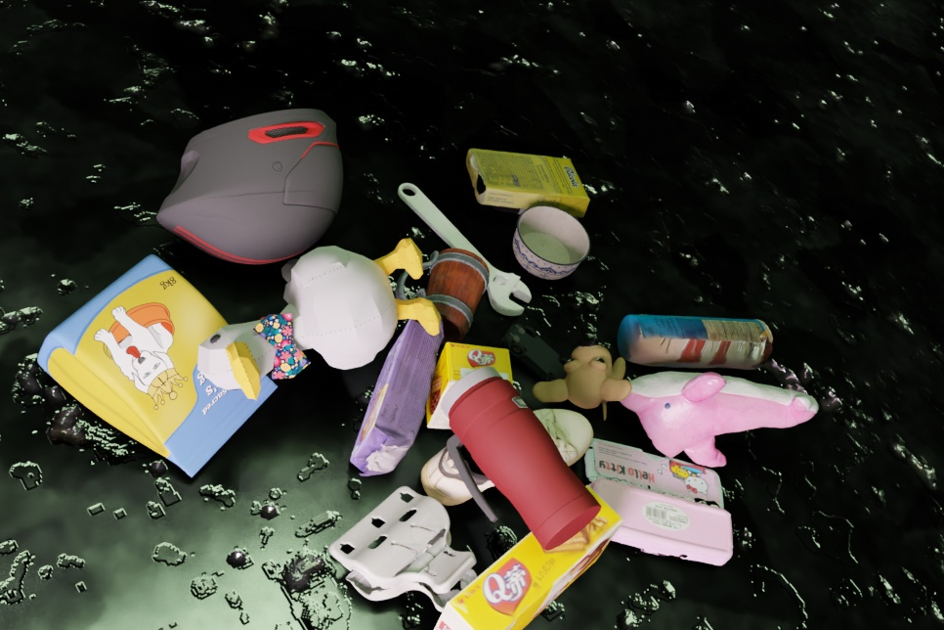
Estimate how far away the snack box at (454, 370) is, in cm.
111.6
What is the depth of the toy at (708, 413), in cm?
121.5
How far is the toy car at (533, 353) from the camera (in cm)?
122.8
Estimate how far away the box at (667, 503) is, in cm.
116.3
